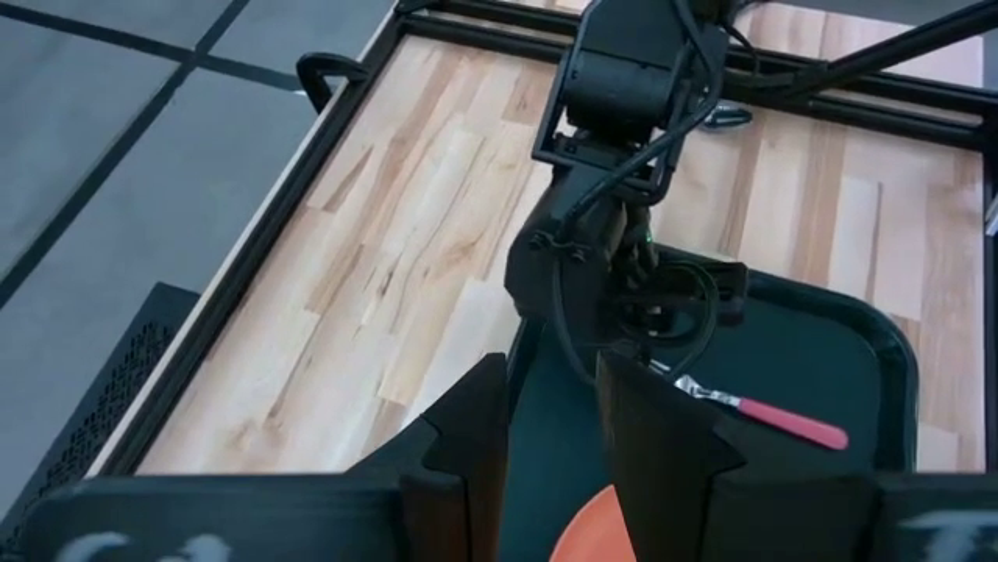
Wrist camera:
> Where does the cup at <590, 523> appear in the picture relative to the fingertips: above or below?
Below
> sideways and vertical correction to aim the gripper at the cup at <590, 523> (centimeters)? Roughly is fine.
6 cm right, then 26 cm down
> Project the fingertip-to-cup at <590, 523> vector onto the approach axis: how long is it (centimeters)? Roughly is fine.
About 22 cm
